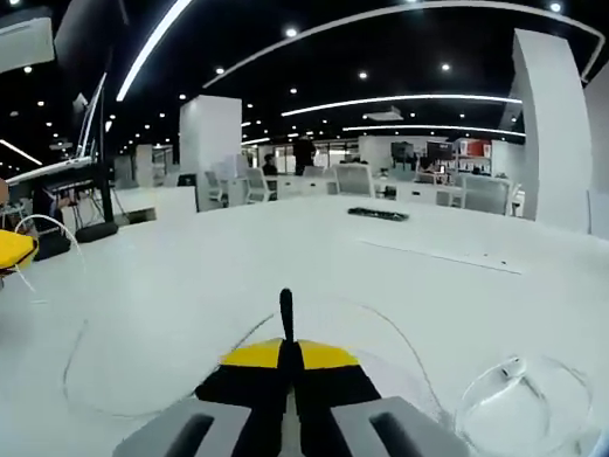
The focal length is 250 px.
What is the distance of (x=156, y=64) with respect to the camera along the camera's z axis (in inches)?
113.39

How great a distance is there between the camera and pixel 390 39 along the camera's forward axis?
2564mm

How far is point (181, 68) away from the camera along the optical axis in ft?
10.566

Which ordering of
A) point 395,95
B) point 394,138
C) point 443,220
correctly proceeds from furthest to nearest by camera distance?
1. point 394,138
2. point 395,95
3. point 443,220

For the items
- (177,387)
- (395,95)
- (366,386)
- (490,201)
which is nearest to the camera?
(366,386)

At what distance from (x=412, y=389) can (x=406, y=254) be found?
0.234 meters

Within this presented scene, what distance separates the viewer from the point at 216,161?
4.465 metres

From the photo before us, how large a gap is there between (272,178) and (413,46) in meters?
2.928

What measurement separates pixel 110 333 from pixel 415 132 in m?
6.005

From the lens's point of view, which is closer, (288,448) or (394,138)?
(288,448)

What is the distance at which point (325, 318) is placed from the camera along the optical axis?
17.7 centimetres

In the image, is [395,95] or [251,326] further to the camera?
[395,95]

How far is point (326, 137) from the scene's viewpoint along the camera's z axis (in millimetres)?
5431

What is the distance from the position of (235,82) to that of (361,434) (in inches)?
208.22

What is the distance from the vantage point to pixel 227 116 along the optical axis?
457.4cm

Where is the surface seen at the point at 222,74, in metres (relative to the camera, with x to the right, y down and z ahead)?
(-1.423, -2.798, 3.650)

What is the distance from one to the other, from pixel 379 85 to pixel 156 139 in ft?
17.023

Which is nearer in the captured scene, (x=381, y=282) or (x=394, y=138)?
(x=381, y=282)

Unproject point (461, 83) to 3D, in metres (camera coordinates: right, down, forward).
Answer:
(2.856, -2.612, 3.220)

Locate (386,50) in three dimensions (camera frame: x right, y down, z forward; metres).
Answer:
(1.281, -2.697, 2.897)

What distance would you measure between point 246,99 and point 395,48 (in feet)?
11.478

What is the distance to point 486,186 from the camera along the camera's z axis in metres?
1.564

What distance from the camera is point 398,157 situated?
15.792 ft
